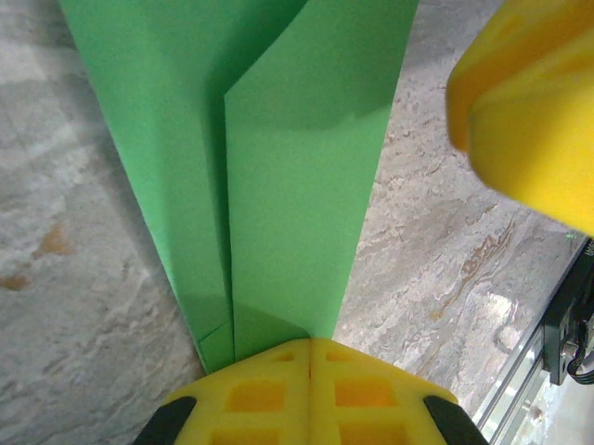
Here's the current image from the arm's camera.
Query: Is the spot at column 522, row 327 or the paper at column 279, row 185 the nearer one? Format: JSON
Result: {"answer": "paper at column 279, row 185"}
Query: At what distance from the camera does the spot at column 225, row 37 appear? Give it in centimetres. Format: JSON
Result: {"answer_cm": 6.3}
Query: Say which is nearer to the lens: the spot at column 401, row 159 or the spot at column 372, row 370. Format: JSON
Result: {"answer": "spot at column 372, row 370"}
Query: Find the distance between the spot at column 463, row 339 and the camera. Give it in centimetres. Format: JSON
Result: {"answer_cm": 15.9}
